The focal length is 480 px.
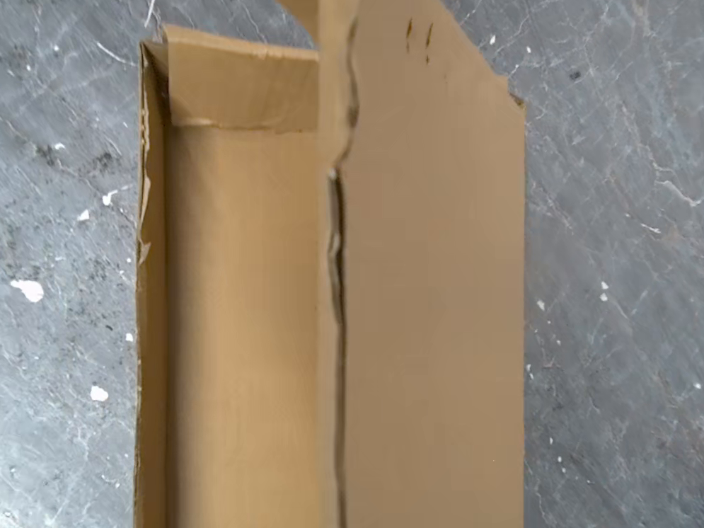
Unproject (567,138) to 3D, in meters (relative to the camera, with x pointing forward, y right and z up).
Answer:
(0.325, 0.137, 0.073)

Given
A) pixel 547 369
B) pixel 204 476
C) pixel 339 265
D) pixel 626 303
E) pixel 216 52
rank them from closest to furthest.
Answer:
pixel 339 265
pixel 216 52
pixel 204 476
pixel 547 369
pixel 626 303

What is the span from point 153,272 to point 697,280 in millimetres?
370

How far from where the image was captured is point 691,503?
13.28 inches

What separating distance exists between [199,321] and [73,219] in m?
0.070

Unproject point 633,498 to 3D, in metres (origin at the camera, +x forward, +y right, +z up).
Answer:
(0.318, 0.192, -0.151)

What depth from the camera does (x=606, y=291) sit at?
12.82 inches

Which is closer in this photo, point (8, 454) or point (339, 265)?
point (339, 265)

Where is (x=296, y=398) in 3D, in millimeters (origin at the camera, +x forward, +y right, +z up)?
(231, -28, -64)

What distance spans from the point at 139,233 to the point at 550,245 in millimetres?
244

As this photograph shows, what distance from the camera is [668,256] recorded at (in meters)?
0.349

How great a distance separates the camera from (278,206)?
0.242m

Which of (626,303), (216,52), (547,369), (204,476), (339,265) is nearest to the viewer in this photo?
(339,265)

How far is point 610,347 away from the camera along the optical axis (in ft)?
1.058

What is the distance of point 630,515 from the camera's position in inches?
12.43

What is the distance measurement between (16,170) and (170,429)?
0.127 metres

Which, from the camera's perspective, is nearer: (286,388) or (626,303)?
(286,388)

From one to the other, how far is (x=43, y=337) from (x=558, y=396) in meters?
0.291

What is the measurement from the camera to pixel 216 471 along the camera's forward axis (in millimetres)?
217

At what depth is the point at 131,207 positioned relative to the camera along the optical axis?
22.4cm

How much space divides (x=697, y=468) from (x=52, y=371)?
0.420 metres

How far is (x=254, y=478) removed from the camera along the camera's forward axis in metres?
0.221

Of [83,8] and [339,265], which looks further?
[83,8]
